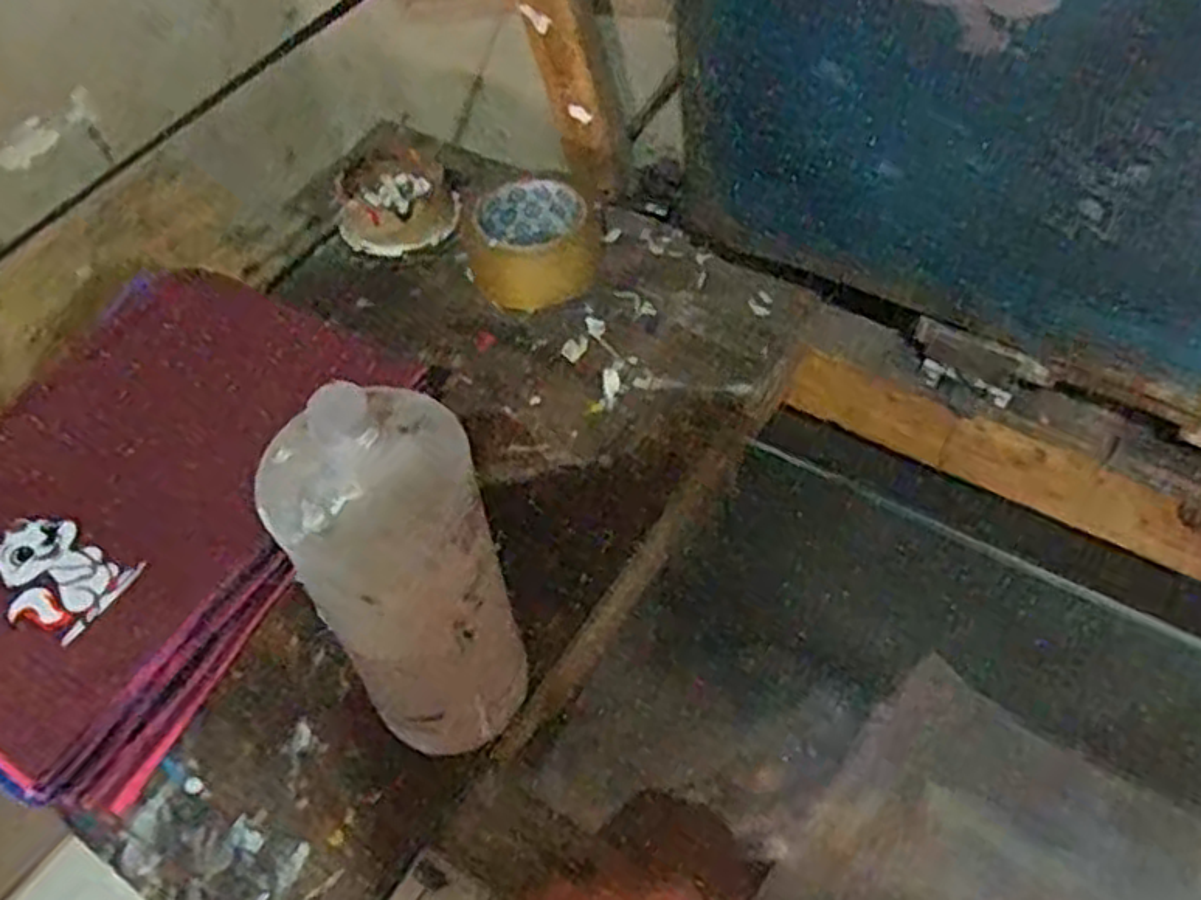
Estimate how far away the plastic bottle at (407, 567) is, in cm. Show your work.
Edges: (310, 395), (510, 722)
True size ≈ 17.2 cm
Size in pixels = √((510 − 310)² + (722 − 395)²) = 383 px
Focal length ≈ 960 px
Depth = focal length × true size ÷ size in pixels = 960 × 17.2 ÷ 383 = 43.1 cm
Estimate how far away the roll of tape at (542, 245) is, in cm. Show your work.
Edges: (465, 242), (600, 242)
True size ≈ 10.1 cm
Size in pixels = 600 − 465 = 135 px
Depth = focal length × true size ÷ size in pixels = 960 × 10.1 ÷ 135 = 71.8 cm
